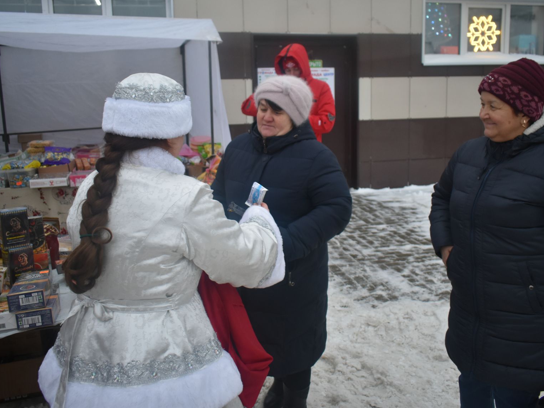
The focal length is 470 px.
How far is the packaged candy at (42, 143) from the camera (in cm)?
535.9
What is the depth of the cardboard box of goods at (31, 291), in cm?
212.3
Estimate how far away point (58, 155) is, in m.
5.16
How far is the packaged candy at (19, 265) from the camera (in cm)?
241.4
